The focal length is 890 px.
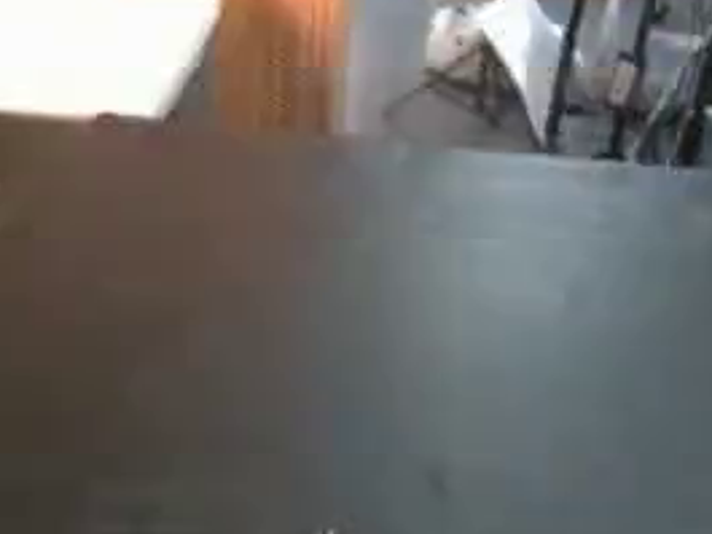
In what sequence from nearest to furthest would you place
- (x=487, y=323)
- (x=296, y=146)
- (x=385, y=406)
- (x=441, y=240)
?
(x=385, y=406), (x=487, y=323), (x=441, y=240), (x=296, y=146)

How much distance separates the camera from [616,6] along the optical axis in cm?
339.2

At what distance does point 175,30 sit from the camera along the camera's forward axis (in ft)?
2.47

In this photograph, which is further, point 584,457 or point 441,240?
point 441,240

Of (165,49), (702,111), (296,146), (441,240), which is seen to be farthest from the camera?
(702,111)

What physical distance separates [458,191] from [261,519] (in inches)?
10.50

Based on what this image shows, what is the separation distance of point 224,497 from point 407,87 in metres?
3.64

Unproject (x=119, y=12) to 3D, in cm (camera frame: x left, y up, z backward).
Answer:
(21.2, 22.7, -79.9)

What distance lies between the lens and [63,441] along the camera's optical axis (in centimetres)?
25.8

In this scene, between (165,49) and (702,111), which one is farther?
(702,111)

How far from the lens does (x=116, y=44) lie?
2.244 ft

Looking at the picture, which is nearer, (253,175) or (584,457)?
(584,457)

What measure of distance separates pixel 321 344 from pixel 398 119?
312.3cm

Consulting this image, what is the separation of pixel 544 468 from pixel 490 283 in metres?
0.12

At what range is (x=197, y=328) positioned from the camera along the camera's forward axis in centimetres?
32.4

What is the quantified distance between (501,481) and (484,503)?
0.040ft

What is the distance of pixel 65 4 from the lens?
2.673 feet

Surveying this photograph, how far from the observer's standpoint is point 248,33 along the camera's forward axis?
1030mm

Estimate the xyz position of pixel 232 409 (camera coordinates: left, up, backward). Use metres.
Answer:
(0.040, -0.046, -0.282)

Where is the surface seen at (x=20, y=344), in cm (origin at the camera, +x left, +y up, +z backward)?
(11.8, -2.7, -30.2)

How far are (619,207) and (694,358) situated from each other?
14.1 centimetres

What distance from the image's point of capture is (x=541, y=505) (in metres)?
0.26

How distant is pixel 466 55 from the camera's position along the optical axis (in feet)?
12.22
